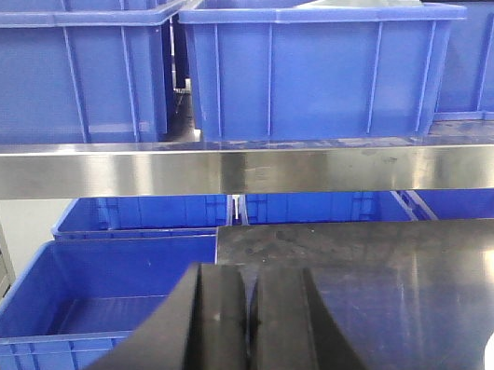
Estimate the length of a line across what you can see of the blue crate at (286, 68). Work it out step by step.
Actual size ~ 32.4 cm
Edge pixels: (190, 68), (442, 68)
Size in the image = 442 - 190 = 252 px
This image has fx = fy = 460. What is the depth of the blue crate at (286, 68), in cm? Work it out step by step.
Distance = focal length * actual size / size in the image = 460 * 32.4 / 252 = 59.1 cm
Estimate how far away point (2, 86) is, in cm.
57.1
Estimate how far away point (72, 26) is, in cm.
53.6
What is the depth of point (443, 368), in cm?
37.9
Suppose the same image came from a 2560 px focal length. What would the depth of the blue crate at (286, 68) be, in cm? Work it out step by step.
Distance = focal length * actual size / size in the image = 2560 * 32.4 / 252 = 329.1 cm
